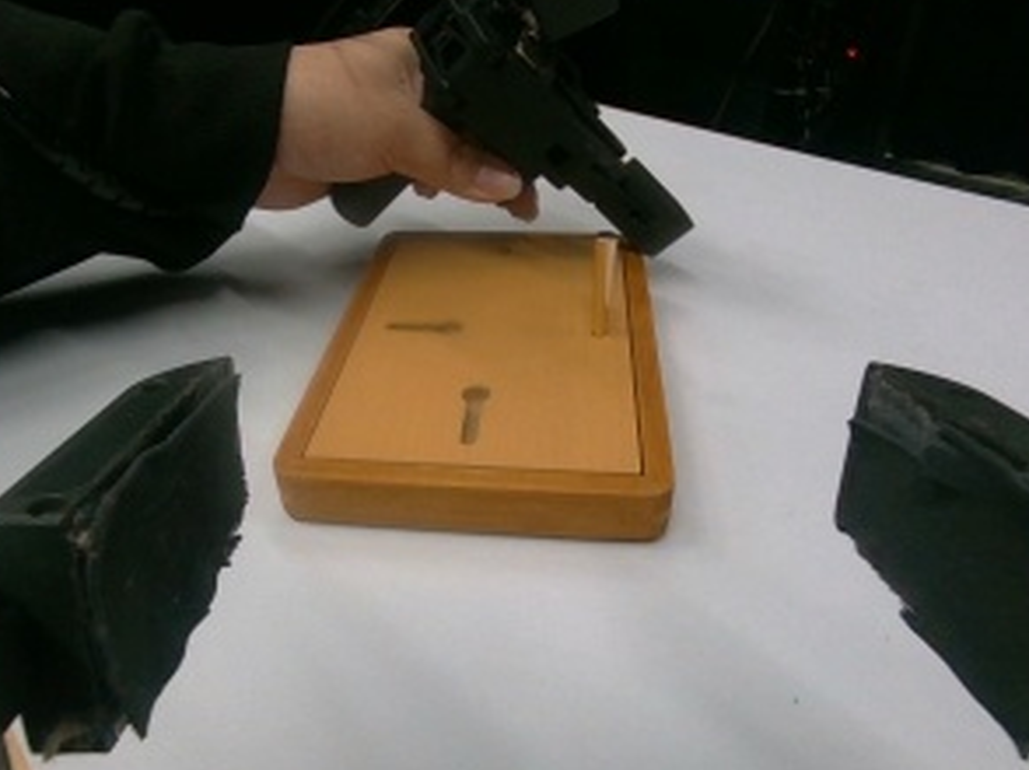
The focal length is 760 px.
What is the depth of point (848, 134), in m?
1.88
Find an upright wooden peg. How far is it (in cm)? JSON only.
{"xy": [607, 281], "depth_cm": 29.9}
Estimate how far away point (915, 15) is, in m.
1.39
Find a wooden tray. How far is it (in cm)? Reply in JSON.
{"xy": [477, 481], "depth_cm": 22.6}
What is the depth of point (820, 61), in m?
1.98
